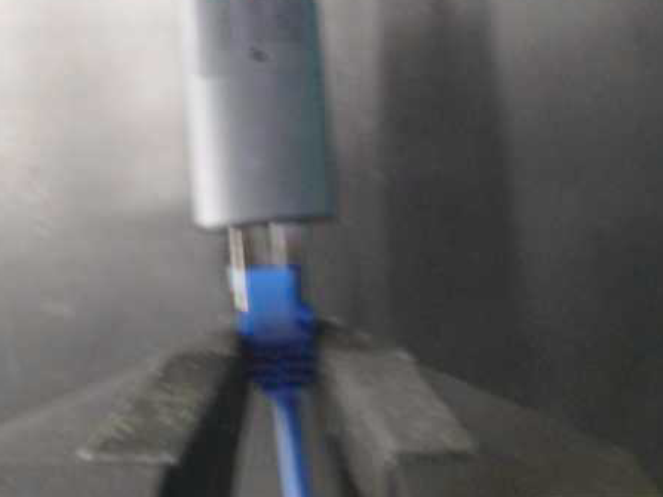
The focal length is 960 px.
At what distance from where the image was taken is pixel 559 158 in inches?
9.08

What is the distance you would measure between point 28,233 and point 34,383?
0.038m

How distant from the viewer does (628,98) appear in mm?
232

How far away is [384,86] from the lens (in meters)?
0.238

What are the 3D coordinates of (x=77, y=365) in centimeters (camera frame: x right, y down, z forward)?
(-6.2, 2.8, 23.0)

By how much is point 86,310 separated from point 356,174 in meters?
0.074

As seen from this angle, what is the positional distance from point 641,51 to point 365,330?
9.2cm

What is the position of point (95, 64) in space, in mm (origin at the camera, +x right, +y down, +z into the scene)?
(-60, -47, 246)

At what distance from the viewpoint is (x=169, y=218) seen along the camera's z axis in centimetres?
23.6

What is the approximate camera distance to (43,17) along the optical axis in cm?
25.0

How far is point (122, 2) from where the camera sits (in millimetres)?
249

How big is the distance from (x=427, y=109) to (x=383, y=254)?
37 millimetres

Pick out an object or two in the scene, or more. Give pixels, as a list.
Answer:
- LAN cable [291,496]

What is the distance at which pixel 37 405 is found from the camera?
0.749 feet

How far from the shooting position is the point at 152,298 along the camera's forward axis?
0.232 meters
